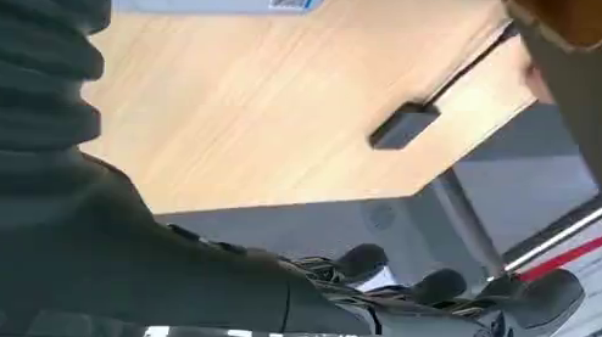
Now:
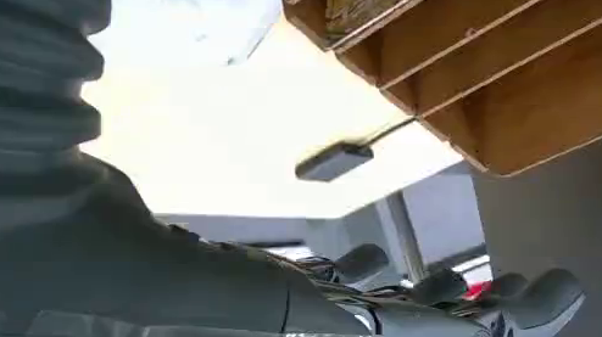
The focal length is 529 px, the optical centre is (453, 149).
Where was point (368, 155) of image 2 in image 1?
[435, 112]
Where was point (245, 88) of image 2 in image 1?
[320, 40]
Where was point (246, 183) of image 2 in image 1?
[326, 161]
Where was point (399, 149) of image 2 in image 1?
[463, 103]
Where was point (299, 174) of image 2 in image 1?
[372, 144]
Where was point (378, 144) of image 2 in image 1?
[442, 98]
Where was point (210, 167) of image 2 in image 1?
[294, 143]
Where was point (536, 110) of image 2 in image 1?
out of view
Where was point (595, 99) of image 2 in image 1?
out of view
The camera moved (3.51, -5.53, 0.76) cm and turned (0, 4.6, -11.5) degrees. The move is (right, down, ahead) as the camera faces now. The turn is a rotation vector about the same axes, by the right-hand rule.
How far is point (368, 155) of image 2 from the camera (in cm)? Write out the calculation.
Same point in image 1: (435, 112)
Lens distortion: small
With the camera's turn undone = (435, 112) rotated by (0, -4.6, 11.5) degrees = (400, 105)
Parallax in y = 105 - 155 = -50 px
Pixels from centre = 105 - 149 = -44 px
Depth = (focal length * move down - pixels from centre * move ahead) / parallax = (529 * (-5.53) - (-44) * 0.76) / (-50) = (-2925.37 - (-33.44)) / (-50) = -2891.93 / (-50) = 57.8 cm
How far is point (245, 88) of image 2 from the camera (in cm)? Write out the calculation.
Same point in image 1: (320, 40)
Lens distortion: small
With the camera's turn undone = (320, 40) rotated by (0, -4.6, 11.5) degrees = (299, 8)
Parallax in y = 8 - 88 = -80 px
Pixels from centre = 8 - 149 = -141 px
Depth = (focal length * move down - pixels from centre * move ahead) / parallax = (529 * (-5.53) - (-141) * 0.76) / (-80) = (-2925.37 - (-107.16)) / (-80) = -2818.21 / (-80) = 35.2 cm
